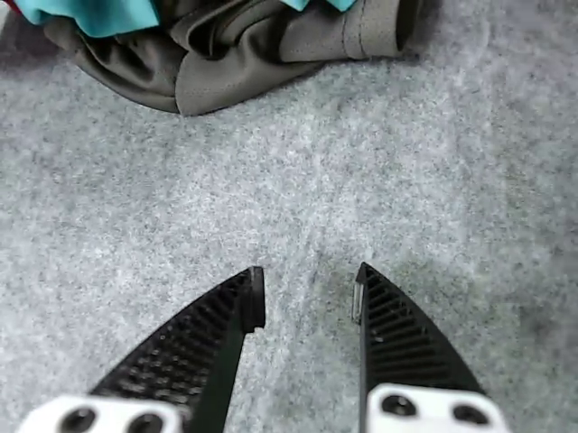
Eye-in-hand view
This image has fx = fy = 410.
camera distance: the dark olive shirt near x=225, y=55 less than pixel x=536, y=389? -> no
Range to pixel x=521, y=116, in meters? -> 0.136 meters from the camera.
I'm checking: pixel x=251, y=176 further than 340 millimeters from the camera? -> no
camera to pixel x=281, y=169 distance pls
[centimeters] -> I'd say 15.8 centimeters.
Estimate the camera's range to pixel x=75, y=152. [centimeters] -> Roughly 18.7 centimeters from the viewpoint.
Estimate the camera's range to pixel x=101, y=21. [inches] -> Estimated at 5.7 inches.
